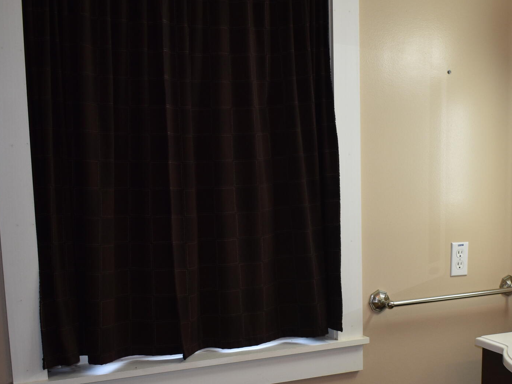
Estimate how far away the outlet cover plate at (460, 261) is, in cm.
291.7
